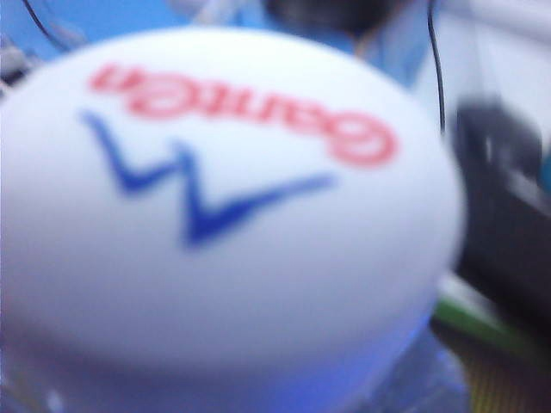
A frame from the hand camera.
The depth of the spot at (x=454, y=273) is 24.2 centimetres.
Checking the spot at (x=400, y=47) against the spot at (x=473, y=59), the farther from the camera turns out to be the spot at (x=473, y=59).
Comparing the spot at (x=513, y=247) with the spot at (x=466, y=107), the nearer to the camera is the spot at (x=513, y=247).
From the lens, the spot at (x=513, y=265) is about 22.5 centimetres away.
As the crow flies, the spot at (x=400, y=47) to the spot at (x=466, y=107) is 13.6 centimetres.
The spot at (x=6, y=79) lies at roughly 32.5 centimetres from the camera.
